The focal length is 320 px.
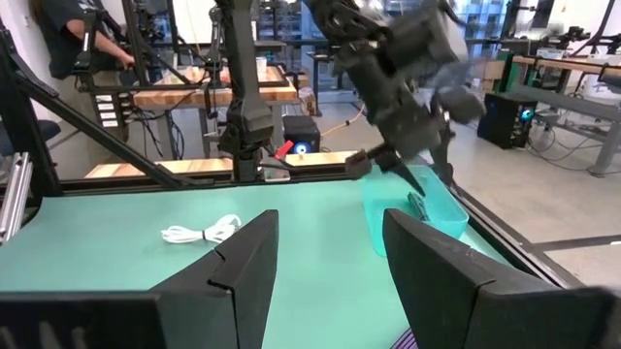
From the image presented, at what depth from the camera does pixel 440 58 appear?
1.058 feet

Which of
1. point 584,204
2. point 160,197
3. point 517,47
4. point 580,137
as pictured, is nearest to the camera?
point 160,197

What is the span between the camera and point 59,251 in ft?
1.434

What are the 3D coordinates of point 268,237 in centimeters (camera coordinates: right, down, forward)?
(-1.1, 1.8, 8.5)

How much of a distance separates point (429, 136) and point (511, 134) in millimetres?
3141

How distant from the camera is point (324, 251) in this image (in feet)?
1.450

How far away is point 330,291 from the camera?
0.379 meters

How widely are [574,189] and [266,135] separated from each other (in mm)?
2636

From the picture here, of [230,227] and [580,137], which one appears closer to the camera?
[230,227]

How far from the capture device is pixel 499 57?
359.6cm

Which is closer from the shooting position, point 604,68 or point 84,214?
point 84,214

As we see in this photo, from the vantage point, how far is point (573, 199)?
2.141 m

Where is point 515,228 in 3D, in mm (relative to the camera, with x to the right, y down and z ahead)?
(1227, 338, 1848)

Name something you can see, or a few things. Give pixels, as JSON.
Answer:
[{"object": "white cable", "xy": [204, 235]}]

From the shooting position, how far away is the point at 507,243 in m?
0.431

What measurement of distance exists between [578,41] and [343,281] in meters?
3.804

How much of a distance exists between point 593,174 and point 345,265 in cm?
304.1

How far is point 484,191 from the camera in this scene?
2255 millimetres
